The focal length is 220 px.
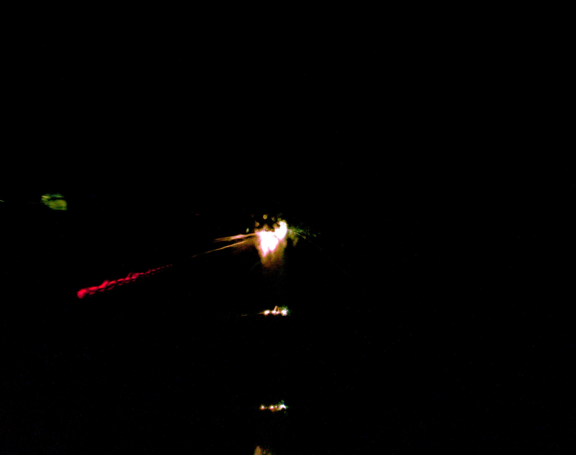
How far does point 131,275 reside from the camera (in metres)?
3.05

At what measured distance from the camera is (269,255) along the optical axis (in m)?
11.9

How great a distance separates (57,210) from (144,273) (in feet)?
19.6

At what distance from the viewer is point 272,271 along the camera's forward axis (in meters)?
7.64

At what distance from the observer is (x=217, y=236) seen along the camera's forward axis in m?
18.4

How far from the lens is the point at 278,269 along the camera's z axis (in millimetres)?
7887

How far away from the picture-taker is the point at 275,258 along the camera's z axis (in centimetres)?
1066

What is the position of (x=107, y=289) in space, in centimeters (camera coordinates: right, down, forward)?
(-226, 77, 263)

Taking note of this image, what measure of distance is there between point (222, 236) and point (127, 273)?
56.9 ft

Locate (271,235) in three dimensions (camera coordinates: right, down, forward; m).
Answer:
(-3.23, 1.38, 33.59)

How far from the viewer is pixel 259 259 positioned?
33.6 ft

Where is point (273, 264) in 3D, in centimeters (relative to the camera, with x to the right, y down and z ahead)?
(-80, 157, 898)

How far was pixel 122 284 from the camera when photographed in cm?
284

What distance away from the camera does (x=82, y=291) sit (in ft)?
7.69
